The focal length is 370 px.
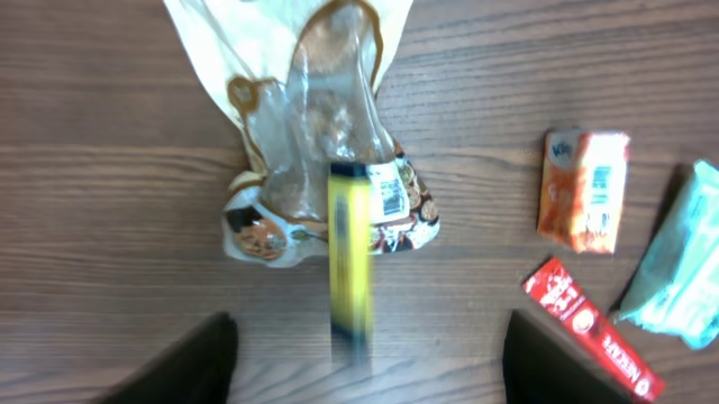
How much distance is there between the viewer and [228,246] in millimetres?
241

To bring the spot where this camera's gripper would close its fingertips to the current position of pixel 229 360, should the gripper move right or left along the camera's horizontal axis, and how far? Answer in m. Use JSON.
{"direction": "left", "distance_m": 0.030}

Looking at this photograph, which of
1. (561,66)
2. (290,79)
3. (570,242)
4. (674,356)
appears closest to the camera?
(290,79)

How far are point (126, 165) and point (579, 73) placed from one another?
320 mm

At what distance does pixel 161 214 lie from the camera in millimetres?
250

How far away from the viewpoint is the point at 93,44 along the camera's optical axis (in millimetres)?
228

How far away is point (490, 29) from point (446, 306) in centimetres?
20.3

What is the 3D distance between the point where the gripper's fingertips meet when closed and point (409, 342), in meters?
0.207

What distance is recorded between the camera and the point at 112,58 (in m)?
0.231

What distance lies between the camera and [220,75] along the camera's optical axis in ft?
0.747

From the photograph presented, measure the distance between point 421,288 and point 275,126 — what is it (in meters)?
0.158

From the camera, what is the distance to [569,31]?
0.252m

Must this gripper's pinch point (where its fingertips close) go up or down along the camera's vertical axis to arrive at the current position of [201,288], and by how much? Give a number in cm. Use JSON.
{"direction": "down", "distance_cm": 2.9}

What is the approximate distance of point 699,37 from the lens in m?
0.261

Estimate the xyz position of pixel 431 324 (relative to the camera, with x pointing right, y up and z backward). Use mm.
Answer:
(55, -95, -283)

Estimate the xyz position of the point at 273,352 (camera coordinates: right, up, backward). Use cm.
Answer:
(-6.6, -11.4, -27.6)

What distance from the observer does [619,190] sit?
22.1 centimetres

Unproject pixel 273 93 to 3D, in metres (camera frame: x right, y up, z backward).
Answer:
(-0.051, 0.064, -0.215)

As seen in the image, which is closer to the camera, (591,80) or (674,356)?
(591,80)

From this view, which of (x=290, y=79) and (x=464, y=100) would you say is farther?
(x=464, y=100)

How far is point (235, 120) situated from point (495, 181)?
0.186 metres

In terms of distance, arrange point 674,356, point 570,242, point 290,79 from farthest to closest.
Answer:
point 674,356, point 570,242, point 290,79

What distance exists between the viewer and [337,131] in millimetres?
224

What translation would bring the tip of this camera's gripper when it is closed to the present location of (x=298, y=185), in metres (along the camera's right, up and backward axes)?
(-0.038, 0.044, -0.134)

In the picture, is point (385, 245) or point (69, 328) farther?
point (69, 328)

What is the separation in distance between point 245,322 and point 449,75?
23.0cm

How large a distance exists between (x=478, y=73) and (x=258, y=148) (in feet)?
0.515
